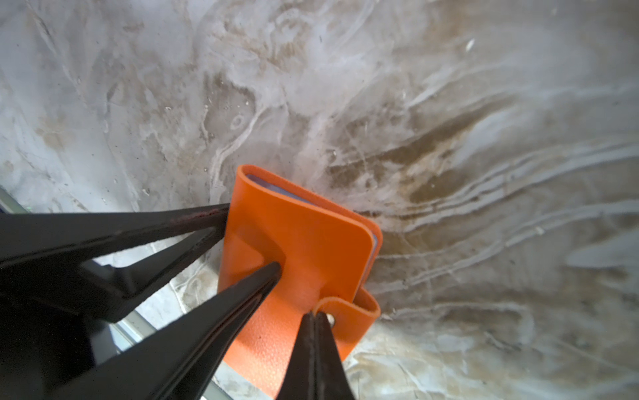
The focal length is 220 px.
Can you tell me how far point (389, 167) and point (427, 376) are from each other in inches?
3.58

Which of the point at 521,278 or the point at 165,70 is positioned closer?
the point at 521,278

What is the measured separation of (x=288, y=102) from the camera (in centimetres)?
10.1

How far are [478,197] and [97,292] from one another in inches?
6.03

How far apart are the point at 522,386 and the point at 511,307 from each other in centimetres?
3.2

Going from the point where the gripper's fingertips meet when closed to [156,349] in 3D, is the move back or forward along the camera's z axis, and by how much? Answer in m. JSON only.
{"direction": "back", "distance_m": 0.030}

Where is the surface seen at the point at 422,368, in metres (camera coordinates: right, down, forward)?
(0.049, 0.073, 0.102)

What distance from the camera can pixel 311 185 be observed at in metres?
0.105

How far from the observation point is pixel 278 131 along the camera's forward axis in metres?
0.105

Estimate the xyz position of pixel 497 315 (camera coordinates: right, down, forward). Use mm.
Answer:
(70, 42, 86)

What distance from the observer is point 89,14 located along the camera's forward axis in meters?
0.138

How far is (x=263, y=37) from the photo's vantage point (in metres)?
0.099

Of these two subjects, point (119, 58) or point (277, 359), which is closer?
point (277, 359)

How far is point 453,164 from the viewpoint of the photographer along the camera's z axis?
8.1 centimetres

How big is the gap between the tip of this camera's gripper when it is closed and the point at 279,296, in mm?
22

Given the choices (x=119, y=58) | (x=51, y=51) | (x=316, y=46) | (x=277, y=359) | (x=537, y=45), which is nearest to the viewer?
(x=537, y=45)

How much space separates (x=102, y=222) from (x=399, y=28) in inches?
4.96

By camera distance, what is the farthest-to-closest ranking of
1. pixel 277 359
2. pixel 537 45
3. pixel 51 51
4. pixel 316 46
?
pixel 51 51
pixel 277 359
pixel 316 46
pixel 537 45

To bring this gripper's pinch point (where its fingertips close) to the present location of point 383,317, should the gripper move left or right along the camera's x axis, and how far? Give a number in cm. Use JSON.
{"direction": "right", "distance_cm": 3.3}

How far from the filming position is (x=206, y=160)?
0.127 m

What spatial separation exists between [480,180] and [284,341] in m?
0.108

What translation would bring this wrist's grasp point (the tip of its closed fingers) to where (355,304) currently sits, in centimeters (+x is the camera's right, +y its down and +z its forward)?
(1.9, -0.4, 1.0)

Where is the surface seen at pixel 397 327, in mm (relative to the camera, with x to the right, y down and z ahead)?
(37, 56, 103)

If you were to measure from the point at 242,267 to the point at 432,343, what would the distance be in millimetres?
92

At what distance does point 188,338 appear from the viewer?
6.9 cm

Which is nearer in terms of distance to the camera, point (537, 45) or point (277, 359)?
point (537, 45)

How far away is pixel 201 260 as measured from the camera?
0.146m
